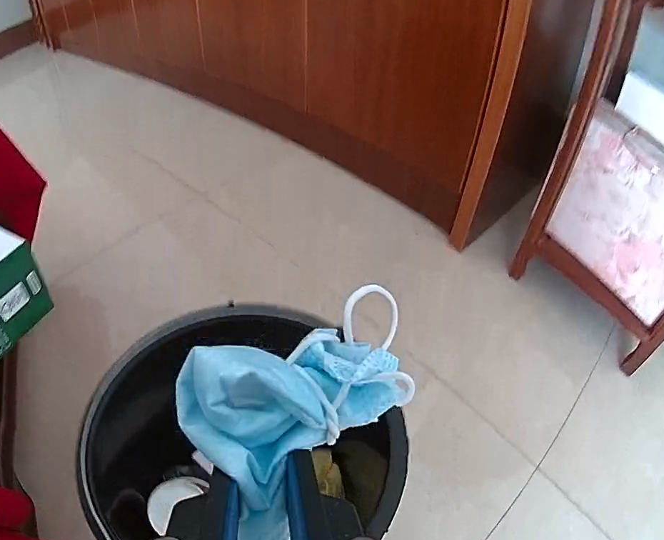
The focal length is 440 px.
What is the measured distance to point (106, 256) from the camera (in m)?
0.738

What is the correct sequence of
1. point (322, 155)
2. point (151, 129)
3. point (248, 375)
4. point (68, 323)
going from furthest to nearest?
point (151, 129) → point (322, 155) → point (68, 323) → point (248, 375)

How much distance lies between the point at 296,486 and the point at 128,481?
314 millimetres

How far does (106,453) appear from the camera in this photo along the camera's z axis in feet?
0.944

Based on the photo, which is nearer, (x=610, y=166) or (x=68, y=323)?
(x=610, y=166)

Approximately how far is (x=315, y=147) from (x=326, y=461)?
2.382 feet

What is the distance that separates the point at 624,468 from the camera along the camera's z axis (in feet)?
1.733

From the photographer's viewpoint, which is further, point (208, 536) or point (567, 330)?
point (567, 330)

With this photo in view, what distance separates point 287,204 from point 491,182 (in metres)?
0.390

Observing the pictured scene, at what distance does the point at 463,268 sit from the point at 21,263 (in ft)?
2.401

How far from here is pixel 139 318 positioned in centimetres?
64.5

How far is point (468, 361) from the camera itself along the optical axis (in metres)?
0.639

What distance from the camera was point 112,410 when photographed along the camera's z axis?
0.301 meters

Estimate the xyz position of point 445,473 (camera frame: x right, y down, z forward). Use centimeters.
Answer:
(15.6, 25.5, 51.5)

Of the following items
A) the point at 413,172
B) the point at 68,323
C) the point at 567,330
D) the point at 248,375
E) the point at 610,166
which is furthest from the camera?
the point at 413,172

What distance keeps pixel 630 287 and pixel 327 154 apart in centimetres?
66.4

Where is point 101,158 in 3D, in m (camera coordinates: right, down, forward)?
(-0.564, -0.305, 0.981)

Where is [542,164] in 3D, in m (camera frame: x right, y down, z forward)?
(0.502, -0.265, 0.940)

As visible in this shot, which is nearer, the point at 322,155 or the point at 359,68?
the point at 359,68

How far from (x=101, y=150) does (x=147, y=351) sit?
0.903 m

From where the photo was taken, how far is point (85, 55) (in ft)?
5.223

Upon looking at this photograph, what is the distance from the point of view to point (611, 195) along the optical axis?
22.82 inches

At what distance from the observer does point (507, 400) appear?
1.959 ft
